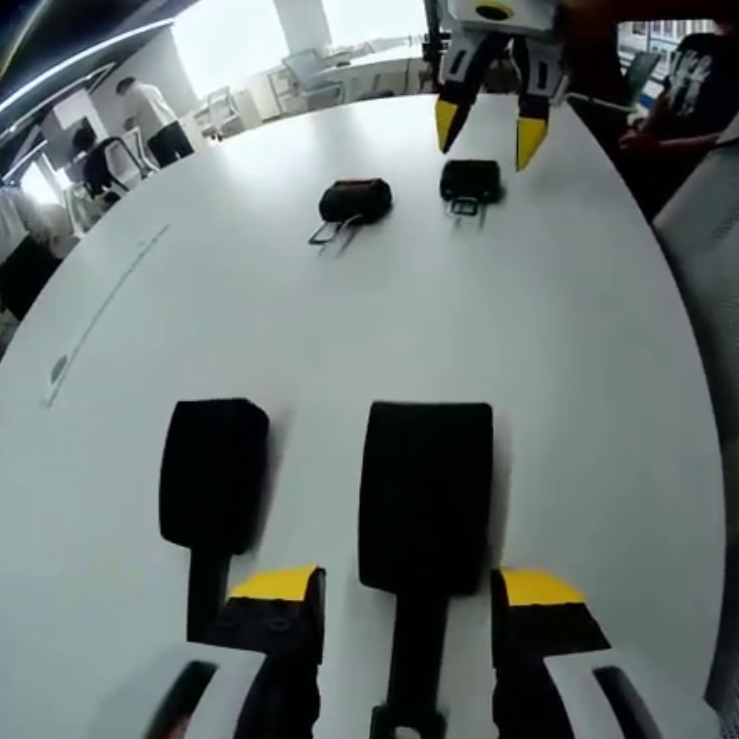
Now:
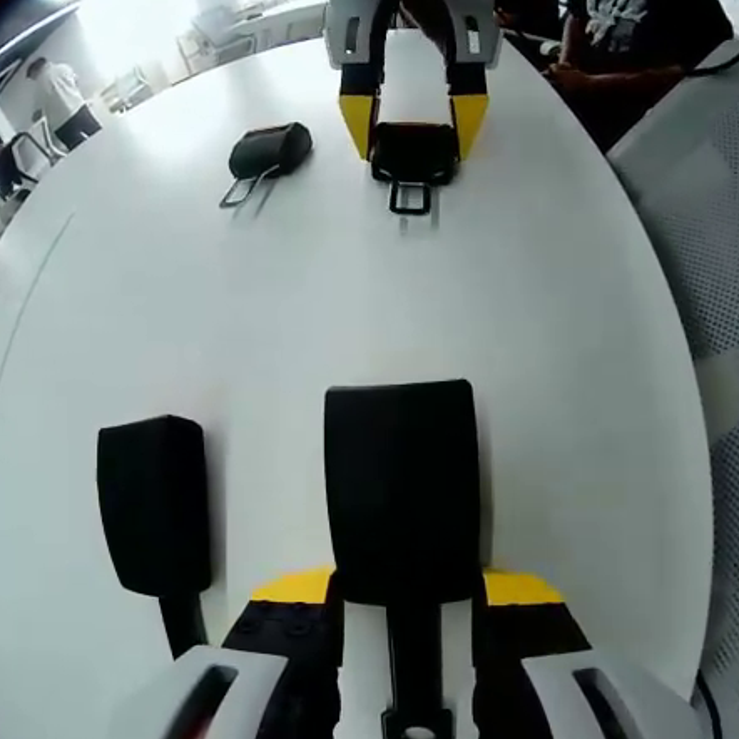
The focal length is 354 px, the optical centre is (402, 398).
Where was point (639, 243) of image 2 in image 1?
[674, 299]
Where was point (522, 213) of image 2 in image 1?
[567, 269]
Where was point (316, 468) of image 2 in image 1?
[361, 465]
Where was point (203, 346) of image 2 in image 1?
[279, 355]
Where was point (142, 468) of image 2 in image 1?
[210, 438]
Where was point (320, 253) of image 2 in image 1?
[389, 291]
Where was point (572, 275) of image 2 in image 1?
[606, 326]
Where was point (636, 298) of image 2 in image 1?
[664, 349]
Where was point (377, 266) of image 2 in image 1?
[436, 307]
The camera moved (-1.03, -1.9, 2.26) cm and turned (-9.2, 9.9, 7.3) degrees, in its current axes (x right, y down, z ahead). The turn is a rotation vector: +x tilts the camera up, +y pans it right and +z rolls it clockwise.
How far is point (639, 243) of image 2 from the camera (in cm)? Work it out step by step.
Same point in image 1: (674, 299)
Lens distortion: too large to triangulate
Estimated depth ≈ 16.9 cm
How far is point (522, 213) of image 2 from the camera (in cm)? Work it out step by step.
Same point in image 1: (567, 269)
Lens distortion: too large to triangulate
Estimated depth ≈ 17.6 cm
